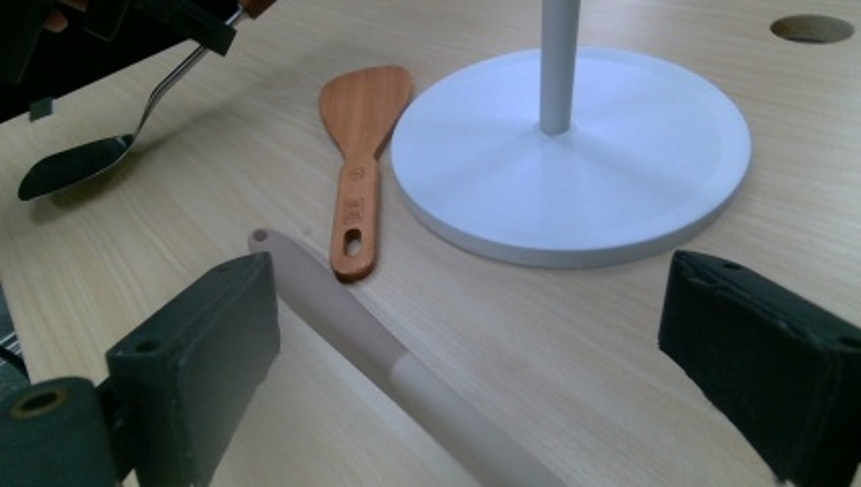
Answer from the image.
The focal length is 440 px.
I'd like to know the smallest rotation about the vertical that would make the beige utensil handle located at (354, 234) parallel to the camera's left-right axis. 88°
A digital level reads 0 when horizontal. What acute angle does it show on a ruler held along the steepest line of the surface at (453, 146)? 1°
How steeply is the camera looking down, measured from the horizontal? 47°
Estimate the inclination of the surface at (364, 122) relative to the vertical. 88°
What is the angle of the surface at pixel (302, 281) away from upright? 82°
